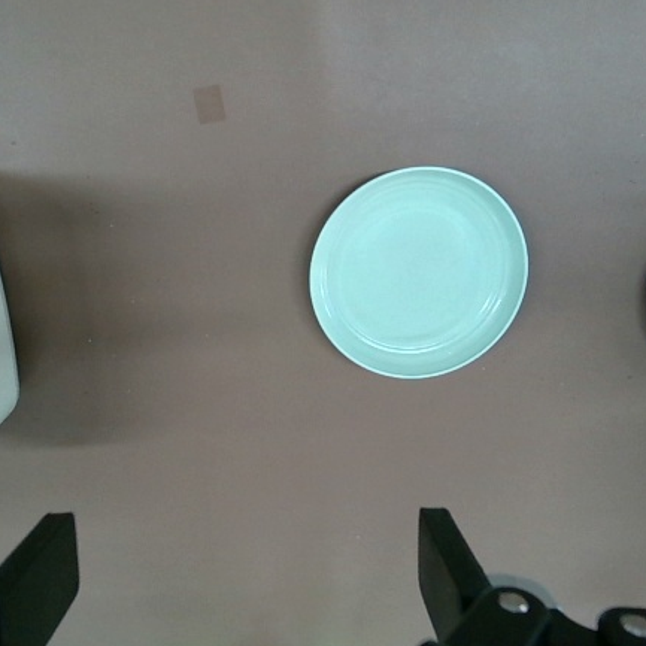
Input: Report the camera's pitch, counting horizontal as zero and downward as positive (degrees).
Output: 70 degrees.
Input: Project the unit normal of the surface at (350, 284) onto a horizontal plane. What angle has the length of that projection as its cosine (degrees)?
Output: 86 degrees.
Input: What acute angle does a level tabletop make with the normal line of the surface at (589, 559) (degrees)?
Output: 90 degrees.
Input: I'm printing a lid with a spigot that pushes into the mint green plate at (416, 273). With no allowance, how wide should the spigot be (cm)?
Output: 18.4cm.
